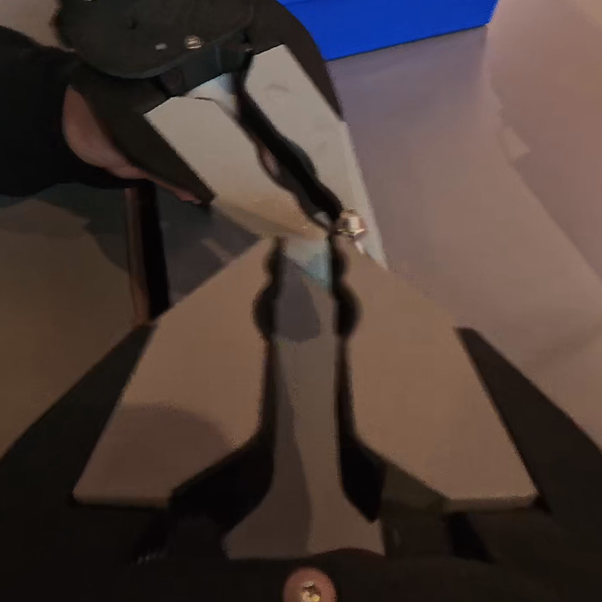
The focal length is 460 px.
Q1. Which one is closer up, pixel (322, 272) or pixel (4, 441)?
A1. Pixel (322, 272)

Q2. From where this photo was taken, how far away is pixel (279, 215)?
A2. Approx. 16.3 cm

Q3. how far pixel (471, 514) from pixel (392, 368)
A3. Approx. 2.8 cm

